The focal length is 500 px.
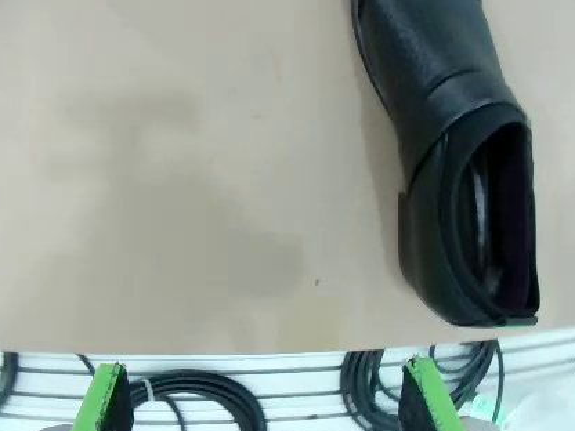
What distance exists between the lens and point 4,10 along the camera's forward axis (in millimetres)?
255

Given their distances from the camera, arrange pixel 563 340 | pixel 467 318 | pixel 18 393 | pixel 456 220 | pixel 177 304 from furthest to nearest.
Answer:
pixel 563 340 > pixel 18 393 > pixel 177 304 > pixel 467 318 > pixel 456 220

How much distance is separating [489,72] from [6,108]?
0.281 meters

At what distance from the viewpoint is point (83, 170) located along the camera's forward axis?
0.284 meters

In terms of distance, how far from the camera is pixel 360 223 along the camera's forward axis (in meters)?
0.324

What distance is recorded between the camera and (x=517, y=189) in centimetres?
25.3

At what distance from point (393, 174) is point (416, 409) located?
21.8 cm

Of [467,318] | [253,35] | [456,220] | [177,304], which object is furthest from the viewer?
[177,304]

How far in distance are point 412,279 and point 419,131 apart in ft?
0.330

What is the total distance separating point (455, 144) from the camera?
23.5 cm

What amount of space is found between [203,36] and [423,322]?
24.5cm

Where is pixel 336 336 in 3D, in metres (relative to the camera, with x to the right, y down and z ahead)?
(0.034, 0.083, 0.337)

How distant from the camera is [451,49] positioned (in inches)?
9.82

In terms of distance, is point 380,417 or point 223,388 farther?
point 380,417

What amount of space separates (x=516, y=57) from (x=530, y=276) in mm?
164

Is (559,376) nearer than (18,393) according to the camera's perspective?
No

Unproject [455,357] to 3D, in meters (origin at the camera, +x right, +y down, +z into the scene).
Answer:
(0.191, 0.157, 0.527)

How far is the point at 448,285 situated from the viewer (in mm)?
260

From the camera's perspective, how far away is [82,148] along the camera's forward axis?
28.1 centimetres

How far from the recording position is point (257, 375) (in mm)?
492

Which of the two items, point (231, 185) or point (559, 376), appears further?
point (559, 376)

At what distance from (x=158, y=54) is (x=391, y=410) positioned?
1.457 ft

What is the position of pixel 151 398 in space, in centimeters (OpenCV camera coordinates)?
(-13.1, 17.9, 45.2)
